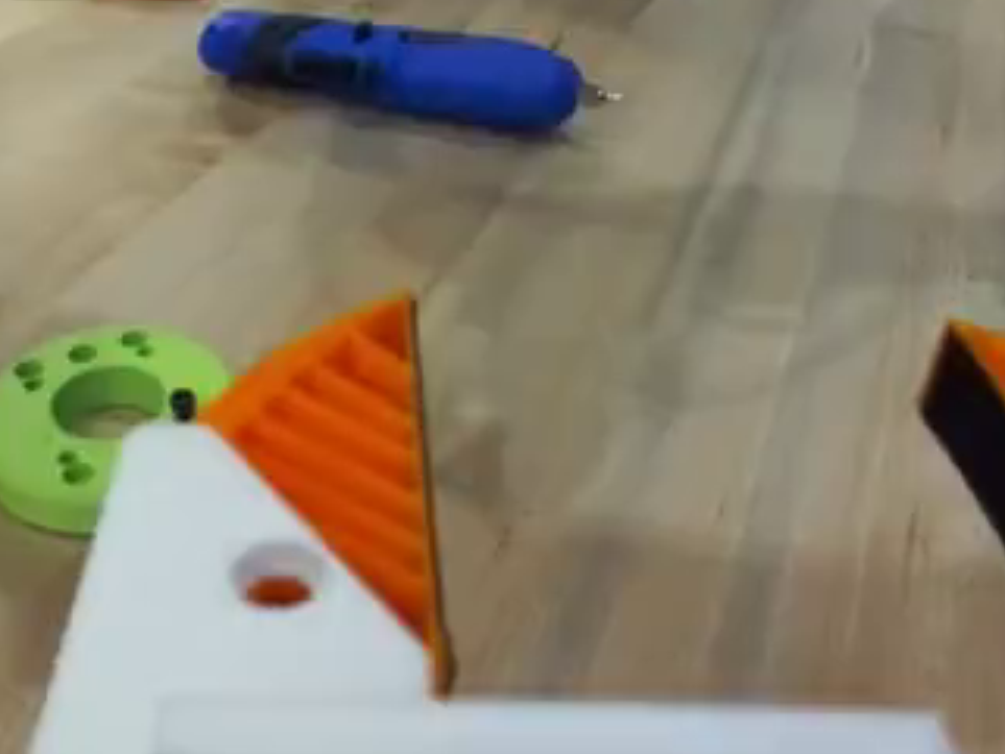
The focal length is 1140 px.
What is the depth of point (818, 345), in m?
0.471
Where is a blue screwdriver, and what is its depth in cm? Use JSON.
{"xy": [489, 82], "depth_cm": 58.0}
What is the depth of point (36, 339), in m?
0.446
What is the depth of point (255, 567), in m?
0.135
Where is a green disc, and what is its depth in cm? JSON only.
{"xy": [92, 383], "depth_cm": 40.4}
